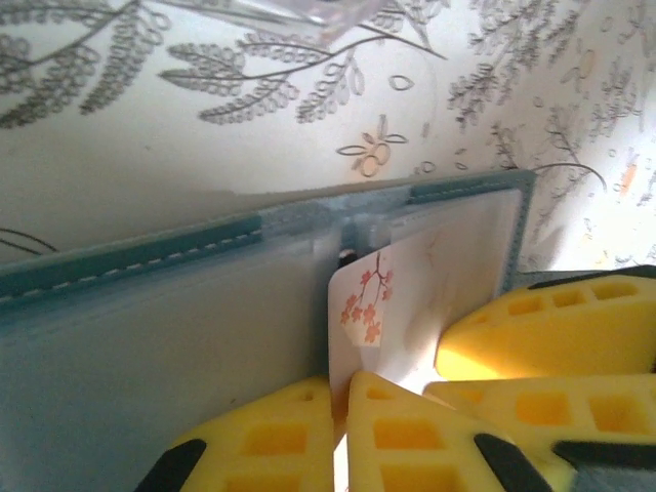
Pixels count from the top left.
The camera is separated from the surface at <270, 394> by 8.1cm.
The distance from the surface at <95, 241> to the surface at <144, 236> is 0.7cm.
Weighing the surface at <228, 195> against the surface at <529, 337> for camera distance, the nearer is the surface at <228, 195>.
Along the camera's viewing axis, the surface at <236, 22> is 6.2cm out.
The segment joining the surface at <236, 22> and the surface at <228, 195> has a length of 2.8cm.
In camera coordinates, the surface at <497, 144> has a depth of 11.7cm.
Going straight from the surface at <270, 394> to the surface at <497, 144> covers 9.3cm.
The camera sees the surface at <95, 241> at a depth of 6.1cm.
